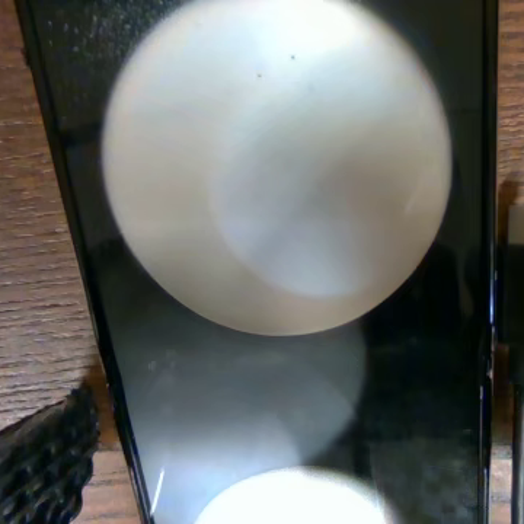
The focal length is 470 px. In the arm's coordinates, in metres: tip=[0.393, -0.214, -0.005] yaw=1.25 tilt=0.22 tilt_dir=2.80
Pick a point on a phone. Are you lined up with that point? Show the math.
Phone: at (354, 402)
Going straight down, the gripper lands at: (318, 430)
Gap right in the picture ≈ 0.007 m
Gap up in the picture ≈ 0.009 m
Picture right, in the arm's axes = (cos(yaw), sin(yaw)) = (cos(1.25), sin(1.25)) = (0.315, 0.949)
Picture up, in the arm's axes = (-sin(yaw), cos(yaw)) = (-0.949, 0.315)
Move = gap right · picture right + gap up · picture up = 0.007 · (0.315, 0.949) + 0.009 · (-0.949, 0.315) = (-0.006, 0.009) m
New position = tip + move = (0.393, -0.214) + (-0.006, 0.009) = (0.387, -0.205) m
Length of the move = √((-0.006)² + 0.009²) = 0.011 m
Lined up (within 0.02 m)? 0.011 < 0.02, so yes
